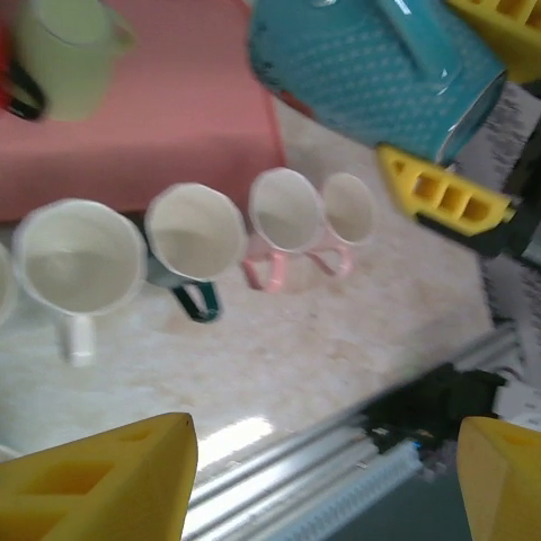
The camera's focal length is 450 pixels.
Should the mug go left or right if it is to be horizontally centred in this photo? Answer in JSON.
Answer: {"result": "left"}
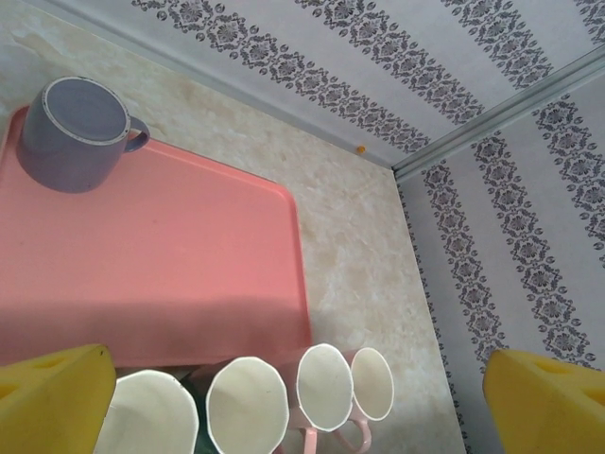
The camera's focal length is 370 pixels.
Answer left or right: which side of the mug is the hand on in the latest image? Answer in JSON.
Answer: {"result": "right"}
